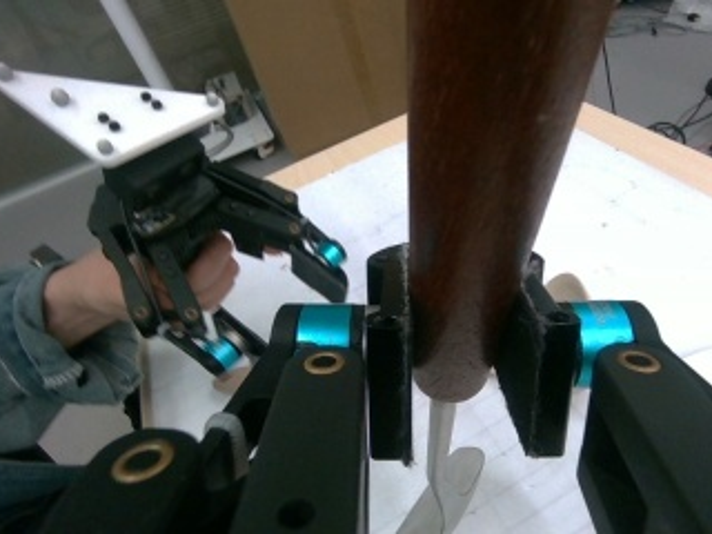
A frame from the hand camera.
Estimate how far the surface at 254,236 lies from the surface at 221,288 in the physical scene. (in metres) Format: JSON
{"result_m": 0.053}
what is distance of the surface at 323,210 to the camera
(in metres) Format: JSON
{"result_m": 0.550}
Depth estimate for the surface at 221,288, please. (in metres) Format: JSON
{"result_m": 0.315}
Tell which is farther away: the surface at 241,377 or the surface at 254,236. Format: JSON
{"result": "surface at 241,377"}
Tell me the distance from the viewpoint to the surface at 486,421. (in metres) Format: JSON
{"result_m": 0.315}
